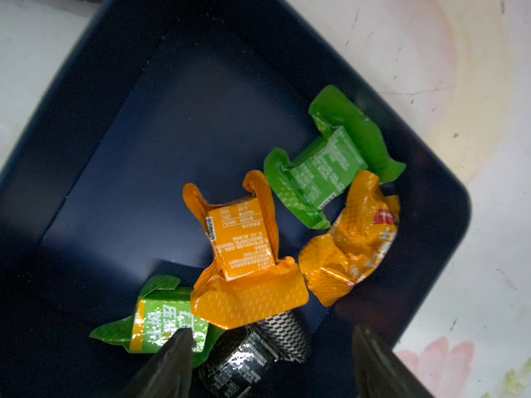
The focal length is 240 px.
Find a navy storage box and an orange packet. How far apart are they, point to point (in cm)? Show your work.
Navy storage box: pixel (187, 84), depth ≈ 13.7 cm
Orange packet: pixel (343, 254), depth ≈ 15.5 cm
Offset in the image plane ≈ 13.4 cm
Depth offset = 15.5 − 13.7 = 1.8 cm
Total distance = √(offset in the image plane² + depth offset²) = √(13.4² + 1.8²) = 13.5 cm
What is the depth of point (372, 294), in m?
0.158
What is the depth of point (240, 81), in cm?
14.4
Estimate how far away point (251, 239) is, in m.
0.143
